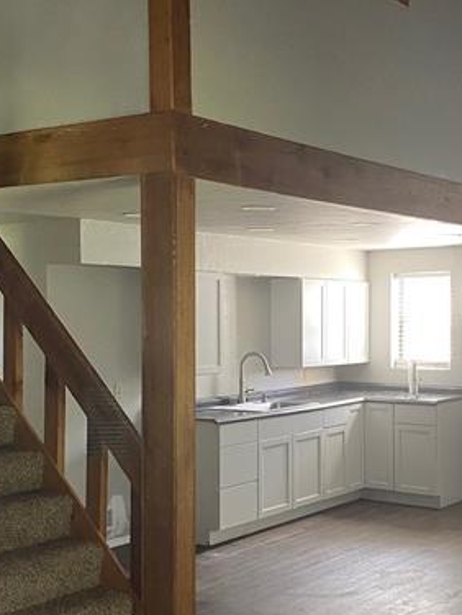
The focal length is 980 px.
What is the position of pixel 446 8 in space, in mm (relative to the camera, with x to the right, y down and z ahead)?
(1364, -1886, 6281)

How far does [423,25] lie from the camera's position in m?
6.01

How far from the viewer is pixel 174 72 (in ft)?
13.2

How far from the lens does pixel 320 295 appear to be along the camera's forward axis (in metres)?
8.47

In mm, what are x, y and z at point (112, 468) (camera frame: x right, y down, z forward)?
(-820, 1116, 6689)

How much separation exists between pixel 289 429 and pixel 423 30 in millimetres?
3047

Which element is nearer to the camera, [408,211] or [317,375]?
[408,211]

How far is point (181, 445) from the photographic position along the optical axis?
4.04 metres

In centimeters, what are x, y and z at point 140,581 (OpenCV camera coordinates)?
(-40, 121, 424)

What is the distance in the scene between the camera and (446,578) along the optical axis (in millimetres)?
6029

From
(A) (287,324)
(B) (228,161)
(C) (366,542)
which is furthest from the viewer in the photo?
(A) (287,324)

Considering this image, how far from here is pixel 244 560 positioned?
645 cm

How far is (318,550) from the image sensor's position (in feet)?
22.0

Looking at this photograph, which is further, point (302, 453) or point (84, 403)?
point (302, 453)

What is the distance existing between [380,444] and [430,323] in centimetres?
134

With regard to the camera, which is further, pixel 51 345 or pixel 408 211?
pixel 408 211

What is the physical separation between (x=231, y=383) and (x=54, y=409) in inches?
128

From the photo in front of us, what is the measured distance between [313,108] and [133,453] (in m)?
1.96

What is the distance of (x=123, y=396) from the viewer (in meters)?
6.78

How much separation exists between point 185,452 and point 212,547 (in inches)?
114

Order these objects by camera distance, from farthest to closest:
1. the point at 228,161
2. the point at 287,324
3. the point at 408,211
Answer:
1. the point at 287,324
2. the point at 408,211
3. the point at 228,161

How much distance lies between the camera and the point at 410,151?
5871 mm

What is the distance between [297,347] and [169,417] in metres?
4.26
